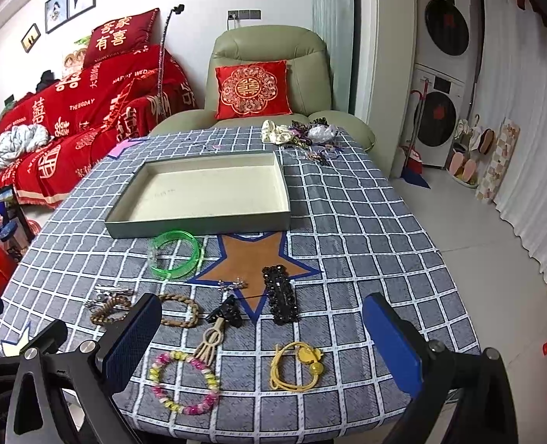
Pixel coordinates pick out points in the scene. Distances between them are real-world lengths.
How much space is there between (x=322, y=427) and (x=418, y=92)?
1.777 m

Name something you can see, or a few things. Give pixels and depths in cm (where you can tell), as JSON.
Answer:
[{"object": "pastel bead bracelet", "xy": [182, 383]}, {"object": "black beaded barrette", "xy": [280, 293], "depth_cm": 26.0}, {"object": "yellow elastic", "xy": [294, 366], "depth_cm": 20.1}]

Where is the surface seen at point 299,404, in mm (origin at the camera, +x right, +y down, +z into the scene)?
(27, 166, 170)

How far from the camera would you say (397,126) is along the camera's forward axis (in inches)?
50.61

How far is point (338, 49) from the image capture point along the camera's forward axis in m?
1.128

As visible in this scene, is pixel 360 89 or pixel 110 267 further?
pixel 360 89

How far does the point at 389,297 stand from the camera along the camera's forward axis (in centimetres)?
26.0

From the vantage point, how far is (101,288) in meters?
0.251

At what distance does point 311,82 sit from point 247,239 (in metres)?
1.271

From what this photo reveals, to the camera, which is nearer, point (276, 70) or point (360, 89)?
point (276, 70)

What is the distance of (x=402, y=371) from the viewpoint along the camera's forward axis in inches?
2.48

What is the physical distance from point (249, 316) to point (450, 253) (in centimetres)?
133.0

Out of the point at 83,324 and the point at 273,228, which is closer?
the point at 83,324

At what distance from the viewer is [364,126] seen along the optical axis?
89.4 cm

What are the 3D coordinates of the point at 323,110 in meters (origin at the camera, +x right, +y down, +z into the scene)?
(0.284, -0.615, 1.196)

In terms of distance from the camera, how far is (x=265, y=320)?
24.0 centimetres

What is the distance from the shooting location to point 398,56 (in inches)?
38.40

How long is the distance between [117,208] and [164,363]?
0.277m
